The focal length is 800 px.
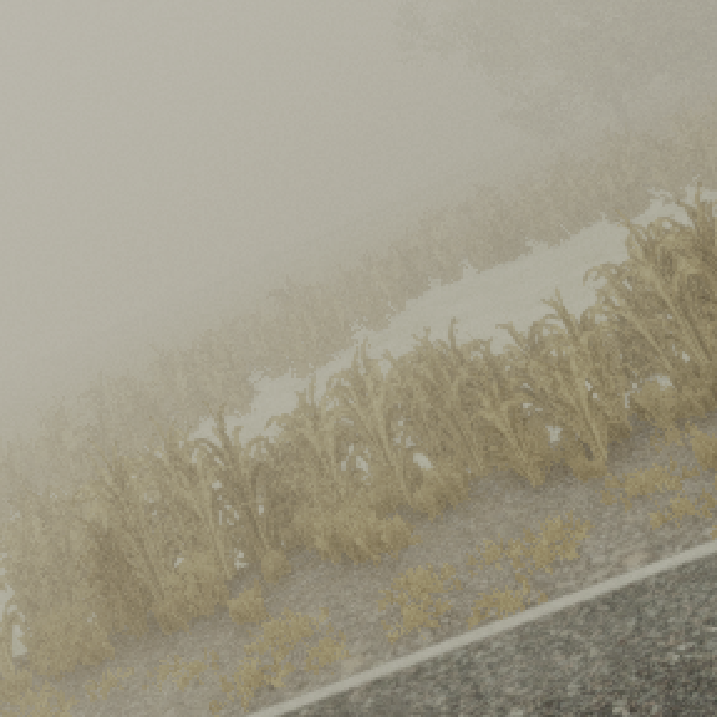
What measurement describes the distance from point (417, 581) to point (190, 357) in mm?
13453

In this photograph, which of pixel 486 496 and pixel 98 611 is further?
pixel 98 611

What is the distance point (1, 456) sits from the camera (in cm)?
1784

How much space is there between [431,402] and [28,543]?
19.9ft

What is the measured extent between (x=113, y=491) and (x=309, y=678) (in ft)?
11.7

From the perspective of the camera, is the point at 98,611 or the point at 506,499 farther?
the point at 98,611

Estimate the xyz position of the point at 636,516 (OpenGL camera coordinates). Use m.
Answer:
(2.25, -1.23, -7.39)

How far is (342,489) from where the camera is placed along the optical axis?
9968mm

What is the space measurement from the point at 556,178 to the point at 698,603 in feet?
58.3

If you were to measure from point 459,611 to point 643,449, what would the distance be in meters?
2.63

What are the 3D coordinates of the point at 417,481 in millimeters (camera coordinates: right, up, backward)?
(612, -1361, -10018)

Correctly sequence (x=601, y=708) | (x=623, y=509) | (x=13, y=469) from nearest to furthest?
(x=601, y=708)
(x=623, y=509)
(x=13, y=469)

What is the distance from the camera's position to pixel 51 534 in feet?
38.6

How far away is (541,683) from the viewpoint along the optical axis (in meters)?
5.61

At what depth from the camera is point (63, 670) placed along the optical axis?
8.91 m

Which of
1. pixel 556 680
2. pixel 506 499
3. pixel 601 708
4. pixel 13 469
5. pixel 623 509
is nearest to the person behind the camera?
pixel 601 708

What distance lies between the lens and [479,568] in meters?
7.61

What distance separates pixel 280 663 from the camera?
748cm

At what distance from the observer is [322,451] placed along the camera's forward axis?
1013cm

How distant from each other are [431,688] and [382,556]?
2.57m

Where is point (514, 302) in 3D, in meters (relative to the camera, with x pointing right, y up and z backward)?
(3.62, 1.50, -19.94)

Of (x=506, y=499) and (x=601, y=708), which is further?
(x=506, y=499)
